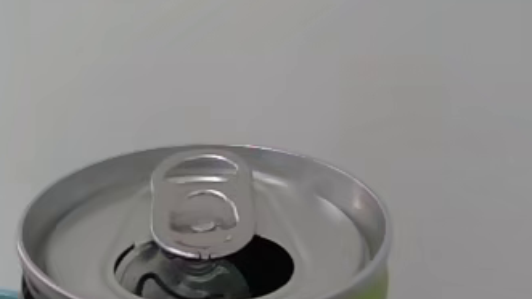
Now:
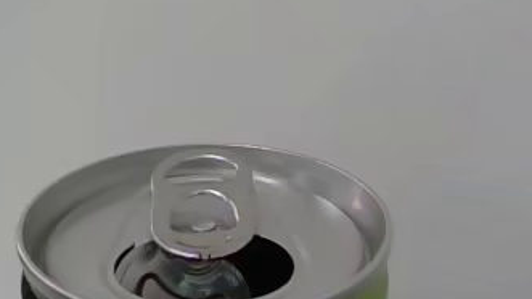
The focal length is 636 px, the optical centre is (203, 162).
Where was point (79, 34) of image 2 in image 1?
out of view
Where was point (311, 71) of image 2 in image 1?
out of view
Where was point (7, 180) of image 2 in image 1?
out of view
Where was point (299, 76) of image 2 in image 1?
out of view
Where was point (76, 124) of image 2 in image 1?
out of view
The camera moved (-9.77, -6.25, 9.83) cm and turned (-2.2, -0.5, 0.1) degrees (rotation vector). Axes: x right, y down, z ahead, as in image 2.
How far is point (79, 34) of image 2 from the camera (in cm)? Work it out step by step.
In image 1: out of view, so can't triangulate
Estimated depth ≈ 26.7 cm
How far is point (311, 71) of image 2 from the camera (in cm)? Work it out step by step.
In image 1: out of view, so can't triangulate
Estimated depth ≈ 18.8 cm
